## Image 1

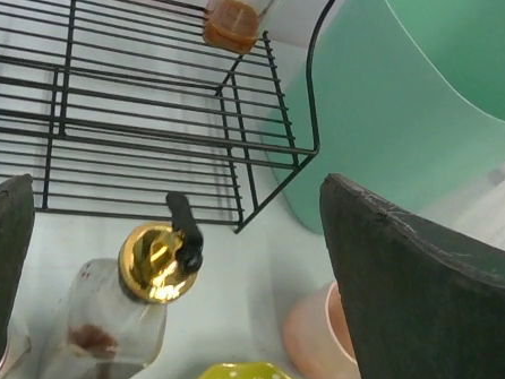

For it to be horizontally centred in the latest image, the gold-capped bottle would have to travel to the right.
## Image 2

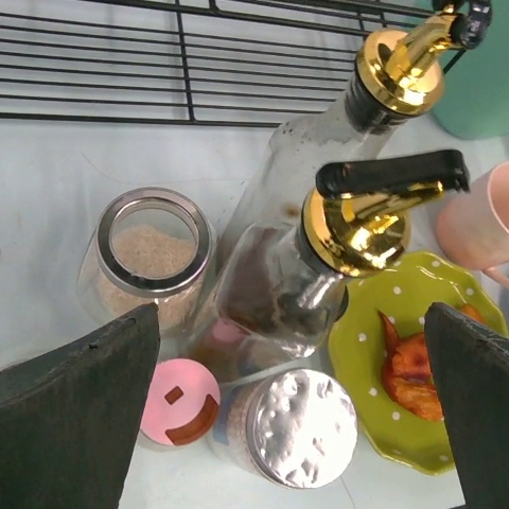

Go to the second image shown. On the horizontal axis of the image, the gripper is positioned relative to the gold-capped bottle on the left.
